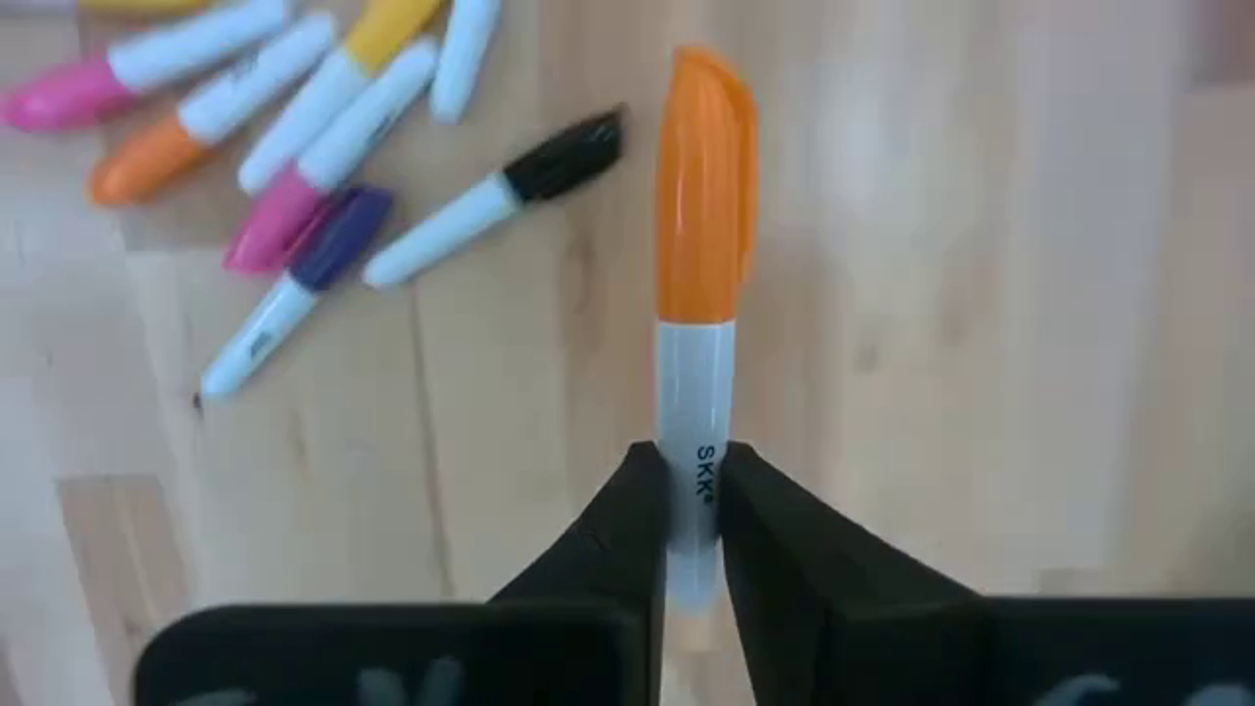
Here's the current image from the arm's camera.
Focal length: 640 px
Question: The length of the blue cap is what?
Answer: About 1.3 inches

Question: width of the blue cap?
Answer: About 0.5 inches

